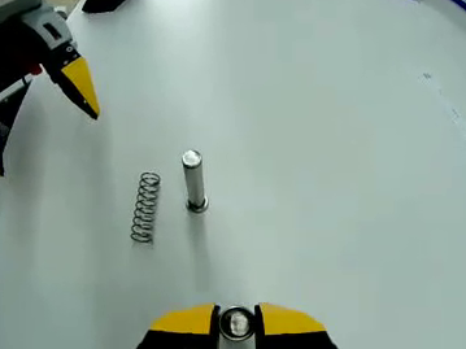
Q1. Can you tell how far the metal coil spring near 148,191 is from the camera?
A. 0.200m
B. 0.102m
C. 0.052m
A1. A

